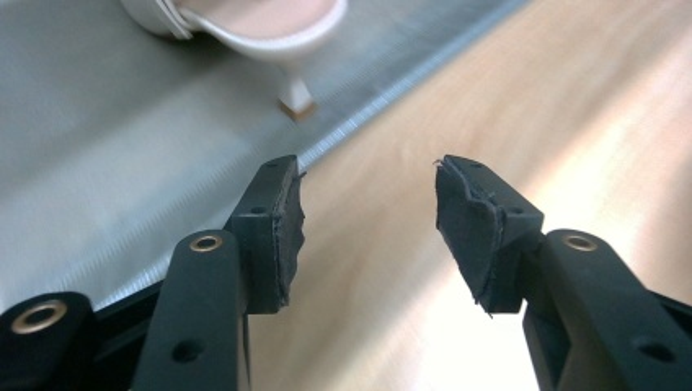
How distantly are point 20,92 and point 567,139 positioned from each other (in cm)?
31.6

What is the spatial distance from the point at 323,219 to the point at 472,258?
100 mm

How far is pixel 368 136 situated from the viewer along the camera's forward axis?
0.200 meters

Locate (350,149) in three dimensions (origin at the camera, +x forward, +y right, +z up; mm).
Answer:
(197, 2, 26)

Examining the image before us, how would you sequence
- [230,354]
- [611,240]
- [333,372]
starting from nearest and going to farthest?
[230,354] < [333,372] < [611,240]

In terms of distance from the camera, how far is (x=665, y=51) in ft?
0.763

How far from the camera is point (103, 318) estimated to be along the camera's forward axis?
6.6cm

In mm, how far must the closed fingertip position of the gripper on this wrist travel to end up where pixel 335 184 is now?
81

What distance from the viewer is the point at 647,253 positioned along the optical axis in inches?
7.18

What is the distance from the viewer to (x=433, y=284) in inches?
6.77

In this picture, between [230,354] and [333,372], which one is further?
[333,372]

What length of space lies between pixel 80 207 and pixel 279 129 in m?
0.107

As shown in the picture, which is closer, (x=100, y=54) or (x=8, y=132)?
(x=8, y=132)

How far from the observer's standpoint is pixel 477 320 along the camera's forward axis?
16.7 centimetres

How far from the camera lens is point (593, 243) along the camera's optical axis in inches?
2.89

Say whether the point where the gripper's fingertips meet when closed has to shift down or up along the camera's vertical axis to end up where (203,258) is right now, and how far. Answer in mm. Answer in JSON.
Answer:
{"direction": "down", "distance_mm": 17}

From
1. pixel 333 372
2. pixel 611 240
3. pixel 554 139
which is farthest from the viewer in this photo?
pixel 554 139

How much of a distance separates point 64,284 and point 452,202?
0.174 meters

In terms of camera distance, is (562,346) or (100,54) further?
(100,54)

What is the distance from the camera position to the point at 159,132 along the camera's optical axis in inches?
7.64

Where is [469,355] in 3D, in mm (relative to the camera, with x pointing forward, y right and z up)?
(161, 56, -73)

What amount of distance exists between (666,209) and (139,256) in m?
0.274

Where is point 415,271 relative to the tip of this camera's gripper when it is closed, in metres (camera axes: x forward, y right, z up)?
(0.066, 0.029, -0.042)

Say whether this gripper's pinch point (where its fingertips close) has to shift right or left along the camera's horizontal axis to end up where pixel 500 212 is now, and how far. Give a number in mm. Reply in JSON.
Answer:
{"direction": "right", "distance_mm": 30}

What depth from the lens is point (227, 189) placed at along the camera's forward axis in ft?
0.594

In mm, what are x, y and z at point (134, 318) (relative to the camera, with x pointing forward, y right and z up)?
(69, -41, -24)

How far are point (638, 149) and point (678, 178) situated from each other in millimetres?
25
